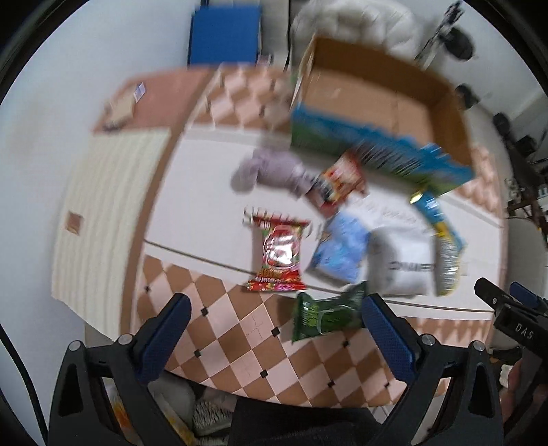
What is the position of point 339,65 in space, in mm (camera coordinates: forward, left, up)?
(336, -141, 366)

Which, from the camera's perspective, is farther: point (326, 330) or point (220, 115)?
point (220, 115)

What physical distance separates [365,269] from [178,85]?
57.2 centimetres

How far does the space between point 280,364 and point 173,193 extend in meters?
0.34

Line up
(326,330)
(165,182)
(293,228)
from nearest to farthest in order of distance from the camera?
(326,330)
(293,228)
(165,182)

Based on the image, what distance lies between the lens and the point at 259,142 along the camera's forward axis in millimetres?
348

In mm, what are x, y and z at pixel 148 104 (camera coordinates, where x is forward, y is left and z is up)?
(379, 313, 317)

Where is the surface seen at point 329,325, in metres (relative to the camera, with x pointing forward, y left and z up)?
(0.259, -0.073, -0.125)

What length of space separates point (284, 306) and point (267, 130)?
11.92 inches

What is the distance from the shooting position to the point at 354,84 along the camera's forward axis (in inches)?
14.16

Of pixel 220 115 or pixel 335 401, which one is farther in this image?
pixel 220 115

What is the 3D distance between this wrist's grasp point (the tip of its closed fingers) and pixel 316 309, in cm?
15.8

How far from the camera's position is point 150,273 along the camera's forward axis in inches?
12.54

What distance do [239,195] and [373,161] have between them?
0.746 feet

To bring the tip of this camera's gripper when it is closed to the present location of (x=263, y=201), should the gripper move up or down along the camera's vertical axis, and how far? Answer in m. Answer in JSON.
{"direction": "up", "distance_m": 0.084}

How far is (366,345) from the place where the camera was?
29.2cm

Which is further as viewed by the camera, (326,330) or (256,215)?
(256,215)

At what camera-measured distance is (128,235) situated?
0.33 m

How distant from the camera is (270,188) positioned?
334mm

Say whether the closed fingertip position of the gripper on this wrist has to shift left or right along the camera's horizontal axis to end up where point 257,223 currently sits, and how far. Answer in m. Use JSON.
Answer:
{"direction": "left", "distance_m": 0.027}

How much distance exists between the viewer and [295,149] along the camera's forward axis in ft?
1.12

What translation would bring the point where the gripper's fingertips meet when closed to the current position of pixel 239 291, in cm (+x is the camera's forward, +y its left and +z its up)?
(18.1, 5.4, -5.4)

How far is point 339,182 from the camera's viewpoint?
0.29 metres

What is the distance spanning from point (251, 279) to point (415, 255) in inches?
9.92

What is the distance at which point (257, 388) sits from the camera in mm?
288

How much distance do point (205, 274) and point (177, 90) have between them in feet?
1.42

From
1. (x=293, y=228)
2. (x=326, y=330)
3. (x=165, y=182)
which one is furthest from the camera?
(x=165, y=182)
